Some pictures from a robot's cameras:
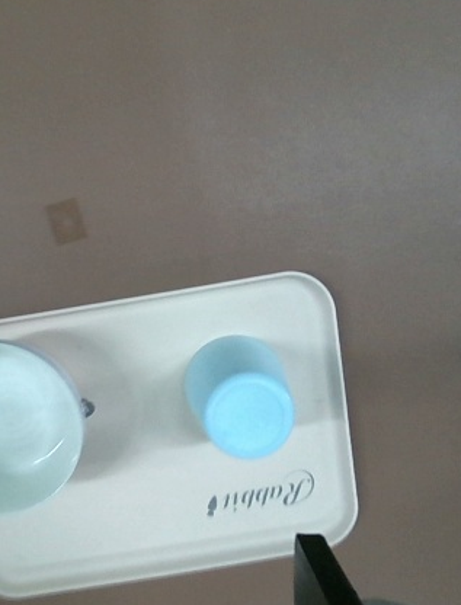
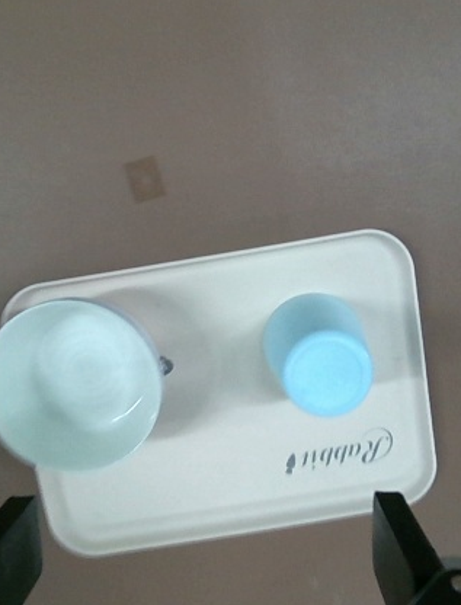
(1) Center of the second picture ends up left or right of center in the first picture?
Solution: Left.
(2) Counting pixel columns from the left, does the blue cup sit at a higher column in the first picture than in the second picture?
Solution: No.
